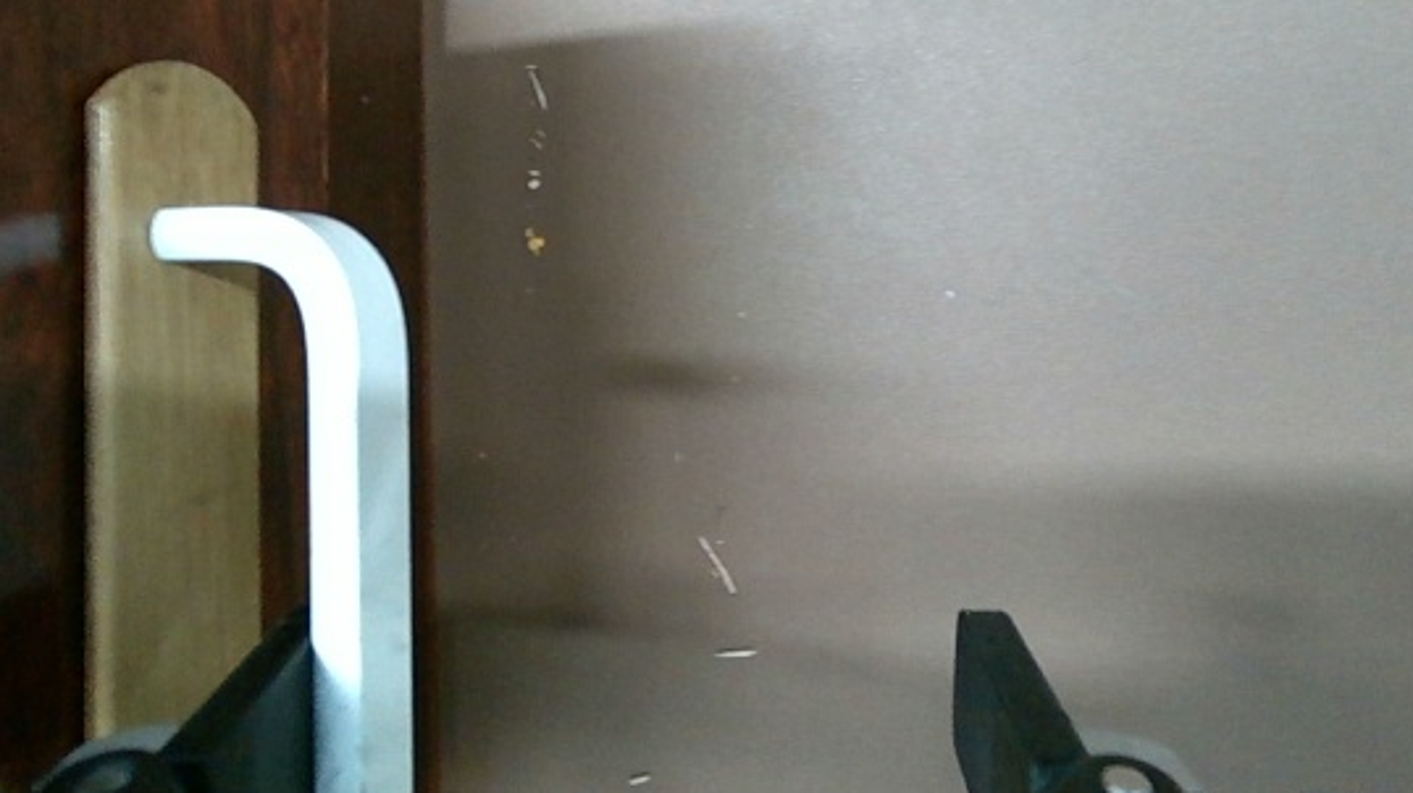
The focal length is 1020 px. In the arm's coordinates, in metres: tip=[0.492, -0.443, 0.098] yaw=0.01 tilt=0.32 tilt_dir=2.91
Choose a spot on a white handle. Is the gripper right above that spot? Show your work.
White handle: pixel (332, 269)
Going straight down, the gripper lands at: (808, 477)
Offset right in the image ≈ -0.031 m
Offset up in the image ≈ 0.060 m
Image right, in the arm's axes = (cos(yaw), sin(yaw)) = (cos(0.01), sin(0.01)) = (1.000, 0.010)
Image up, in the arm's axes = (-sin(yaw), cos(yaw)) = (-0.010, 1.000)
Move = offset right × image right + offset up × image up = -0.031 × (1.000, 0.010) + 0.060 × (-0.010, 1.000) = (-0.032, 0.060) m
New position = tip + move = (0.492, -0.443) + (-0.032, 0.060) = (0.460, -0.383) m
Length of the move = √((-0.032)² + 0.060²) = 0.068 m
Lined up (within 0.02 m)? 0.068 ≥ 0.02, so no
